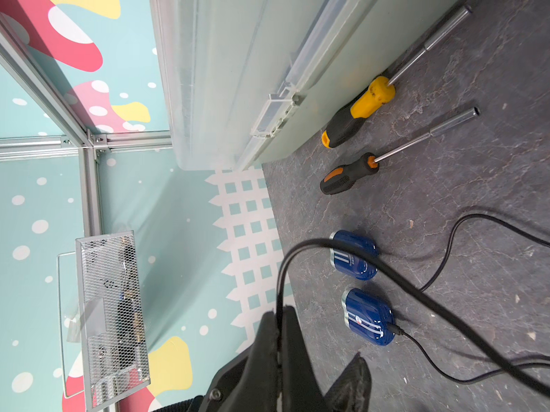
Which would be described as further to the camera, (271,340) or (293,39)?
(293,39)

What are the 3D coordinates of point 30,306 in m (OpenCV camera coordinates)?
(-0.502, 0.192, 0.484)

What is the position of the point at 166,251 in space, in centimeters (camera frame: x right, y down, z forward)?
(-27.3, 10.7, 58.6)

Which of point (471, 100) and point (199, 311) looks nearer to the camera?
point (471, 100)

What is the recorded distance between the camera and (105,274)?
40.7cm

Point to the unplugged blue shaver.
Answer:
(354, 258)

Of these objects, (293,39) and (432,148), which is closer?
(293,39)

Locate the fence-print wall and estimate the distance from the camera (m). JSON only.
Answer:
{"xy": [249, 232], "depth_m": 0.668}

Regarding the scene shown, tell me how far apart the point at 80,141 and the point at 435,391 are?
0.765m

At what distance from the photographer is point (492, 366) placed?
0.198 metres

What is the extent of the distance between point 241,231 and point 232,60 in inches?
20.20

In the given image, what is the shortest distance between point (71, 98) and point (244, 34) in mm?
493

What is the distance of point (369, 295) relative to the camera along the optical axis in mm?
307

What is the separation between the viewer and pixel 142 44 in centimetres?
39.2

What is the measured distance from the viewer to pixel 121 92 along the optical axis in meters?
0.478

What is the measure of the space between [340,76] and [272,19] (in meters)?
0.091

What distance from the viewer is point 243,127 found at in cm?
27.8

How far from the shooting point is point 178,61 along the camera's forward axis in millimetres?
176

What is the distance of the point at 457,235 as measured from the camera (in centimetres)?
20.6

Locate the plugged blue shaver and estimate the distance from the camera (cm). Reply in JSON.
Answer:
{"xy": [369, 318], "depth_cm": 28.8}
